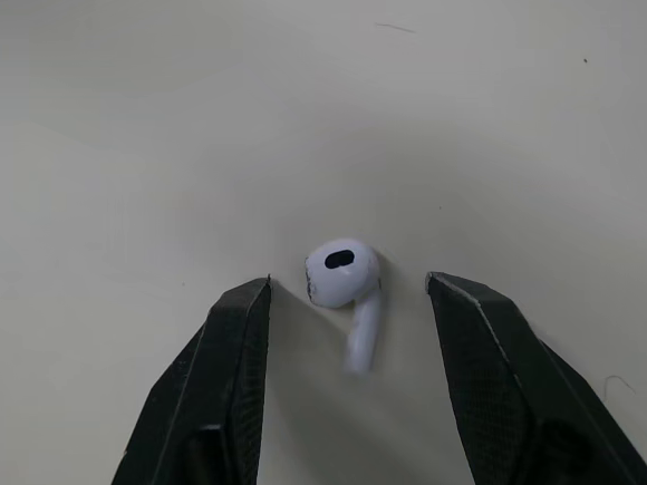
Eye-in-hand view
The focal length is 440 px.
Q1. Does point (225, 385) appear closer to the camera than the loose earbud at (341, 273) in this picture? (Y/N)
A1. Y

